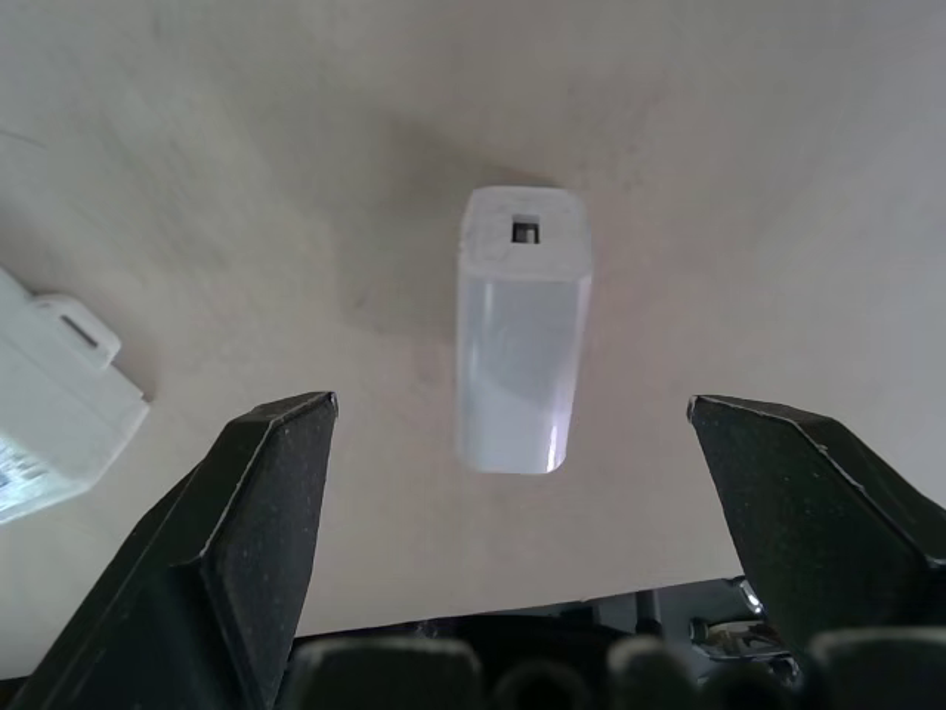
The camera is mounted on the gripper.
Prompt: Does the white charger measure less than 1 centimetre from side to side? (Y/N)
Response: N

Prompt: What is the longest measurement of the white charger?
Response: About 5.7 centimetres, I think.

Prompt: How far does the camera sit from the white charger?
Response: Approximately 9.7 centimetres.

